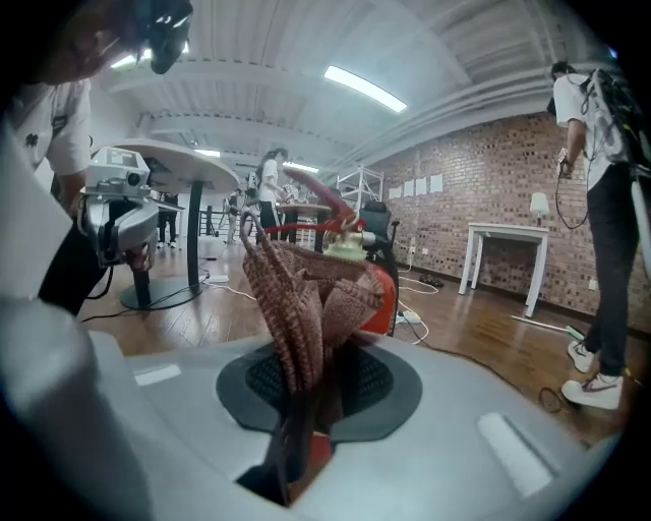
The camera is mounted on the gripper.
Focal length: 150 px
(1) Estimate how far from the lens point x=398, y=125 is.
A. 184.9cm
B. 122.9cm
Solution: A
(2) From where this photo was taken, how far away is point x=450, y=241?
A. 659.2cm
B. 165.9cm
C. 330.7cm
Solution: B
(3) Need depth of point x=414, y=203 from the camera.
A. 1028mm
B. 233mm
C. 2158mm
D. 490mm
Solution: C
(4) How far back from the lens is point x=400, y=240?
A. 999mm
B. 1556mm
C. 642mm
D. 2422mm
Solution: D
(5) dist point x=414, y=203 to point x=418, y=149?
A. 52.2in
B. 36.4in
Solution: B
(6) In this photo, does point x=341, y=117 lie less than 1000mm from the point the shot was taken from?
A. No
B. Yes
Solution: A
